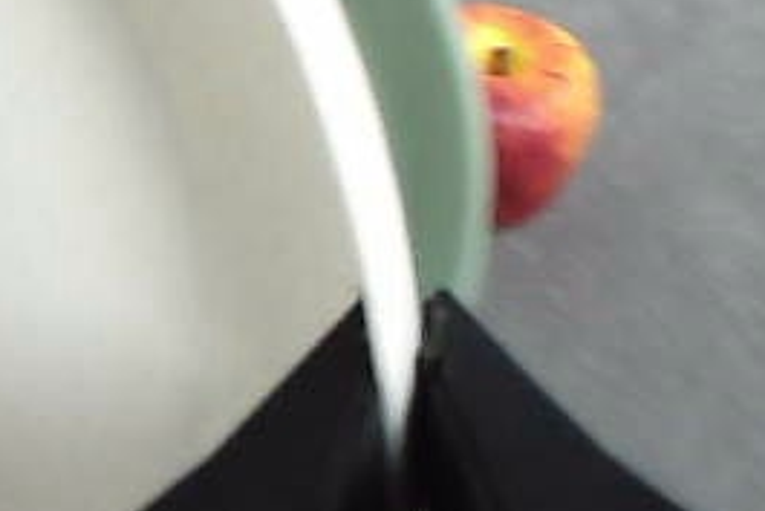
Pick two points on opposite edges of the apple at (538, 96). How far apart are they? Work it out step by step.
Real span ≈ 6.3 cm
Endpoints: (525, 12), (554, 195)
Span in the image = √((554 - 525)² + (195 - 12)²) = 185 px
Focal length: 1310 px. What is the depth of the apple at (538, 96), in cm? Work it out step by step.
Depth = focal length · real span / span in the image = 1310 · 6.3 / 185 = 44.6 cm
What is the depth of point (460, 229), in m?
0.31
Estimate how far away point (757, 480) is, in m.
0.42
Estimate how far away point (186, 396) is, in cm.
15.7
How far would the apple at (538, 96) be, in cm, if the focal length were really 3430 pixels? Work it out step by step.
Depth = focal length · real span / span in the image = 3430 · 6.3 / 185 = 116.8 cm
